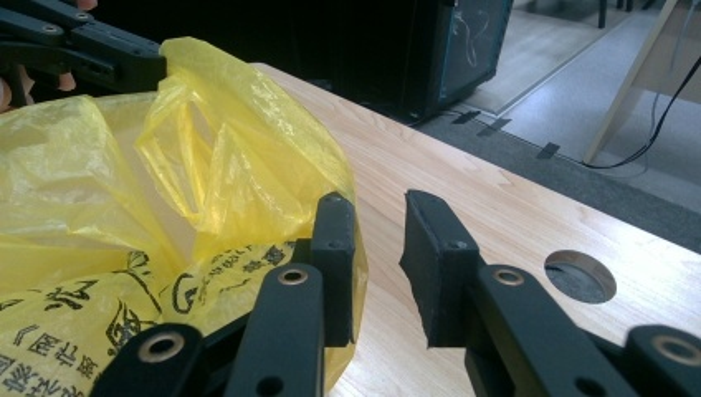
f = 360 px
Prompt: Give a pixel on the bag, and its distance along the optical axis in inches.
Response: 100,166, 6.3 in

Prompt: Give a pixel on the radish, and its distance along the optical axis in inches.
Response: I can't see the radish here.

